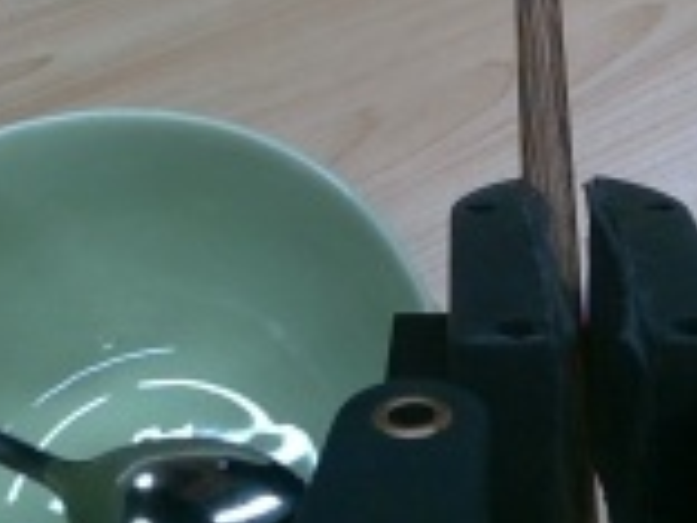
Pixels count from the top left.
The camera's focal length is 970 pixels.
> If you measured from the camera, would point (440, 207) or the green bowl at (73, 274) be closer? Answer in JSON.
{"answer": "green bowl at (73, 274)"}
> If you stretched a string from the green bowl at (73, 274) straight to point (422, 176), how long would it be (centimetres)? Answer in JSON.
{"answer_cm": 9.4}
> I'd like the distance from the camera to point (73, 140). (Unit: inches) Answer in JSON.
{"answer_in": 7.1}
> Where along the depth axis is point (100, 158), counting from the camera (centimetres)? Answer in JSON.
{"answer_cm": 18.4}
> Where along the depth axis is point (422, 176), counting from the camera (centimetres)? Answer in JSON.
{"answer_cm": 25.2}
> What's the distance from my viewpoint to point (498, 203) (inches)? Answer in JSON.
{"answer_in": 4.0}
